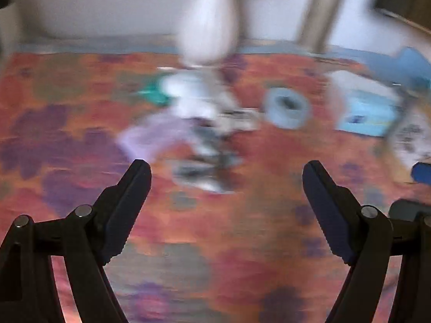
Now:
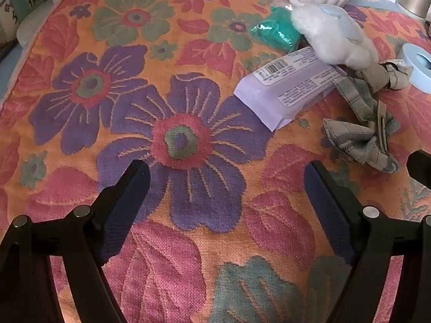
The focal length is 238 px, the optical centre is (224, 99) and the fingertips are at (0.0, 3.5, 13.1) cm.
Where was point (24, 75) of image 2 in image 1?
out of view
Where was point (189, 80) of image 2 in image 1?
[95, 132]
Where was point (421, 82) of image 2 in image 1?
[279, 121]
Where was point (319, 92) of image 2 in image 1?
[171, 140]
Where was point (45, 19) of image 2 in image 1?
[1, 77]
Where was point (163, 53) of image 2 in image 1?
[81, 111]
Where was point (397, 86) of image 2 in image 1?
[245, 129]
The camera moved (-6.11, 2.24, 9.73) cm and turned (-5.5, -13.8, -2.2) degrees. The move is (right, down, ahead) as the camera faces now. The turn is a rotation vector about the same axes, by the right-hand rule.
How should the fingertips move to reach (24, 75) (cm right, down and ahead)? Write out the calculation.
In image 1: out of view, so can't triangulate
Depth ≈ 17.0 cm
Right of the camera ≈ -19.6 cm
Down from the camera ≈ -2.4 cm
Offset = (right, down, depth) − fingertips = (-19.6, -2.4, 17.0) − (0.0, 3.5, 13.1) = (-19.6, -5.9, 3.9) cm
If I closed now, would that point be between the fingertips? no
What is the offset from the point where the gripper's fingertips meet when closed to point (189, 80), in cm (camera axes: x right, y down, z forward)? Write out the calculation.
In image 1: (95, 132)
Lens distortion: too large to triangulate
Depth ≈ 18.0 cm
Right of the camera = (x − centre x) × depth ÷ focal length = (189 − 224) × 18.0 ÷ 238 = -2.6 cm
Down from the camera = (y − centre y) × depth ÷ focal length = (80 − 99) × 18.0 ÷ 238 = -1.4 cm
Offset = (right, down, depth) − fingertips = (-2.6, -1.4, 18.0) − (0.0, 3.5, 13.1) = (-2.6, -4.9, 4.9) cm
If I closed now, would that point be between the fingertips? no
